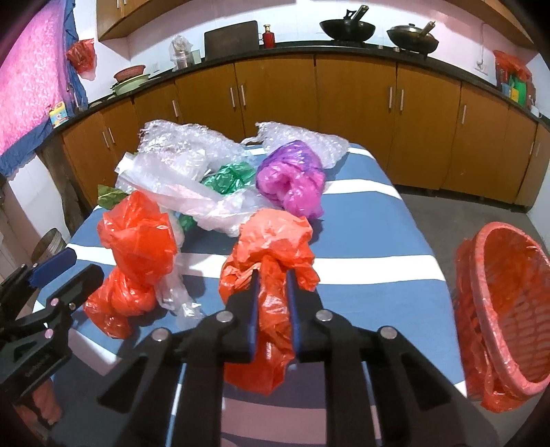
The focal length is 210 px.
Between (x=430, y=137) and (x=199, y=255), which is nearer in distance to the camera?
(x=199, y=255)

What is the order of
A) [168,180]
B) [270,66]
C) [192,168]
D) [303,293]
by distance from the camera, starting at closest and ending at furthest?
[303,293], [168,180], [192,168], [270,66]

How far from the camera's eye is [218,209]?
181mm

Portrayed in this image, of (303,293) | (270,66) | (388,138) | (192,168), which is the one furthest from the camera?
(388,138)

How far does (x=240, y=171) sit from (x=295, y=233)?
0.154 metres

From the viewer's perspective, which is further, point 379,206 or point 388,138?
point 388,138

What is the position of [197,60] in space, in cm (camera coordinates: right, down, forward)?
(-55.3, -118.0, 110.4)

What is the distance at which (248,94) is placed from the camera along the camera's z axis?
89.2cm

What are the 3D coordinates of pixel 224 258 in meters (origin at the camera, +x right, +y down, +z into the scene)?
(-0.050, 0.033, 0.206)

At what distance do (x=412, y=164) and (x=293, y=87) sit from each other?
0.732m

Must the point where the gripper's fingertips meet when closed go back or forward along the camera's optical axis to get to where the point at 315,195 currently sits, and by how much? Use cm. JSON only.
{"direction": "forward", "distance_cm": 4.0}

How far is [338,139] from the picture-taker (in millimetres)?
316

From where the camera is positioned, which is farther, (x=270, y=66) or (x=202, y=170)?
(x=270, y=66)

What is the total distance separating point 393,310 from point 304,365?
8.4 centimetres

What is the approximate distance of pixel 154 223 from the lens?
127 mm

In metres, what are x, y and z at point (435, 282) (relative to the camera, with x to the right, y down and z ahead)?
(0.153, 0.055, 0.151)

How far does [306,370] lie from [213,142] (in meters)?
0.272

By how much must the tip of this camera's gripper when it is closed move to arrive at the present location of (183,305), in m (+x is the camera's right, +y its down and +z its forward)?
(-0.075, 0.029, 0.023)

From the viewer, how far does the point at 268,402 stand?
104mm

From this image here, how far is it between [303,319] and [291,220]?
0.237 feet

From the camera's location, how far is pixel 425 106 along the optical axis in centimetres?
69.7

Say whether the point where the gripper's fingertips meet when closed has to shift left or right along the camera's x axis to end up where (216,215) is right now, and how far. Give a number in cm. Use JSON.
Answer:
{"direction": "left", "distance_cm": 5.1}

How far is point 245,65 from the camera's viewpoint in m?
0.789

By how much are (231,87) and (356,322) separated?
3.583 feet

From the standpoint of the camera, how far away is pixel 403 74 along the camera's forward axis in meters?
0.637

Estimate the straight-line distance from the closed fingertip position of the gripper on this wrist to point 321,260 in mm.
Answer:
76

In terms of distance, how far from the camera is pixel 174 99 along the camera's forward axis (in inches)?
37.84
